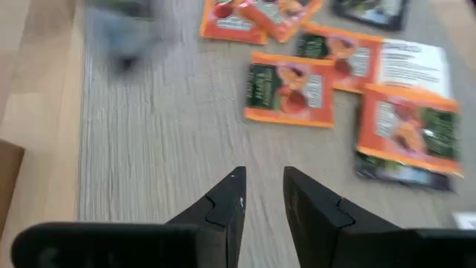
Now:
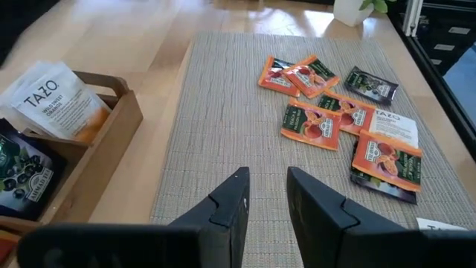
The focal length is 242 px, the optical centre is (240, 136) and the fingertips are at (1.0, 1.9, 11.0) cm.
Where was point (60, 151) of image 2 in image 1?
out of view
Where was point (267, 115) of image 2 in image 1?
[221, 87]
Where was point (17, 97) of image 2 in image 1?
out of view
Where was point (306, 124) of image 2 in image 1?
[283, 92]
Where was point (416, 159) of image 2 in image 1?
[448, 117]
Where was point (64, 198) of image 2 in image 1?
out of view
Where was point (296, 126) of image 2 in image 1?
[268, 99]
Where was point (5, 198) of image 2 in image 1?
out of view
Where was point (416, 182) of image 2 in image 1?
[450, 157]
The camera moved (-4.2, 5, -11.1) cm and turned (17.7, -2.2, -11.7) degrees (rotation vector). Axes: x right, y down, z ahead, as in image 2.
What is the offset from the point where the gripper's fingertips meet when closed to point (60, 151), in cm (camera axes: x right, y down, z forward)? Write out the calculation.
Same point in image 1: out of view, so can't triangulate
Estimated depth: about 23.3 cm
Right of the camera: about -17.6 cm
Down from the camera: about 1.5 cm
From the fingertips = (right, down, depth) - fingertips = (-17.6, 1.5, 23.3) - (1.0, 1.9, 11.0) = (-18.6, -0.4, 12.3) cm
Is that point where the fingertips would close? no
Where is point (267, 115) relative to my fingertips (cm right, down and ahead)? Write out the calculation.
Same point in image 1: (221, 87)
Lens distortion: small
Corrected for the turn = (221, 87) rotated by (-17.7, 2.2, 11.7) degrees = (233, 160)
Shift in y = 160 - 115 = 45 px
Pixels from centre = 160 - 136 = 24 px
Depth = (focal length * move down - pixels from centre * move ahead) / shift = (242 * 5 - 24 * (-11.1)) / 45 = (1210 - (-266.4)) / 45 = 1476.4 / 45 = 32.8 cm
Right of the camera = (x - centre x) * depth / focal length = (267 - 240) * 32.8 / 242 = 3.7 cm
Down from the camera = (y - centre y) * depth / focal length = (115 - 136) * 32.8 / 242 = -2.8 cm
From the fingertips = (right, down, depth) - fingertips = (3.7, -2.8, 32.8) - (1.0, 1.9, 11.0) = (2.7, -4.7, 21.8) cm
Is that point where the fingertips would close? no
